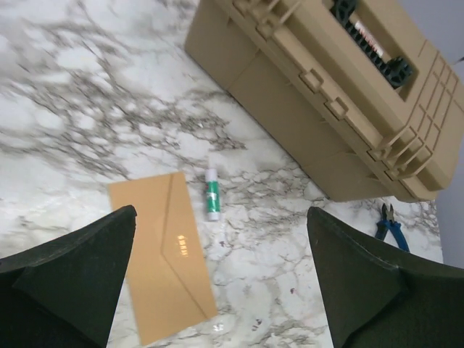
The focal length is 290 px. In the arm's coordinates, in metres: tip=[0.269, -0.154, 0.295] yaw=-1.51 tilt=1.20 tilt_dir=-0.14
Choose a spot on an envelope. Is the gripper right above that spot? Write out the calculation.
Envelope: at (170, 286)
Going straight down, the gripper lands at: (138, 241)
Offset right in the image: about 0.047 m
Offset up in the image: about -0.062 m
Image right, in the arm's axes = (cos(yaw), sin(yaw)) = (cos(-1.51), sin(-1.51)) = (0.061, -0.998)
Image up, in the arm's axes = (-sin(yaw), cos(yaw)) = (0.998, 0.061)
Move = offset right * image right + offset up * image up = 0.047 * (0.061, -0.998) + (-0.062) * (0.998, 0.061) = (-0.059, -0.051) m
Target = tip + move = (0.269, -0.154) + (-0.059, -0.051) = (0.210, -0.205) m
Distance to move = sqrt((-0.059)^2 + (-0.051)^2) = 0.078 m
Lined up (within 0.02 m)? 0.078 >= 0.02, so no
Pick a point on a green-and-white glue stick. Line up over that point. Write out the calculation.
Green-and-white glue stick: at (213, 203)
Going straight down, the gripper lands at: (138, 241)
Offset right in the image: about 0.105 m
Offset up in the image: about 0.060 m
Image right, in the arm's axes = (cos(yaw), sin(yaw)) = (cos(-1.51), sin(-1.51)) = (0.061, -0.998)
Image up, in the arm's axes = (-sin(yaw), cos(yaw)) = (0.998, 0.061)
Move = offset right * image right + offset up * image up = 0.105 * (0.061, -0.998) + 0.060 * (0.998, 0.061) = (0.066, -0.101) m
Target = tip + move = (0.269, -0.154) + (0.066, -0.101) = (0.335, -0.255) m
Distance to move = sqrt(0.066^2 + (-0.101)^2) = 0.121 m
Already lined up (within 0.02 m)? 0.121 >= 0.02, so no
